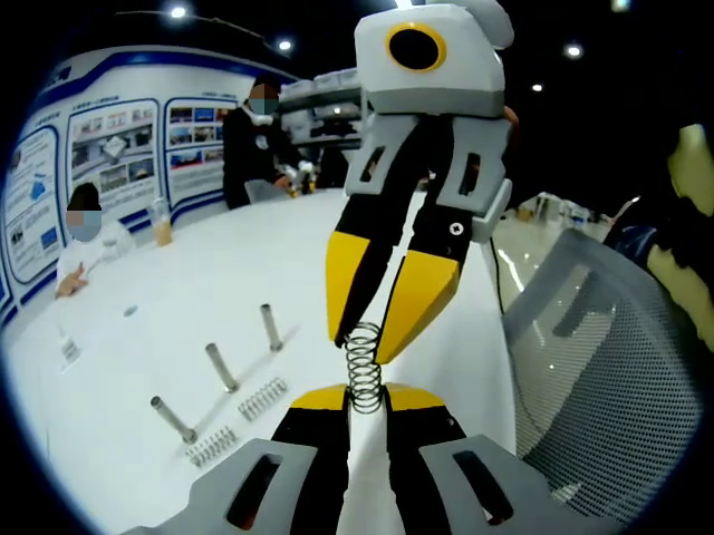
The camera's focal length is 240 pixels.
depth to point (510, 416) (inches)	6.3
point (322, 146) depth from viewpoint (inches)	97.6
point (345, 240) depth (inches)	4.0
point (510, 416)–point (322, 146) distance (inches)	114.4
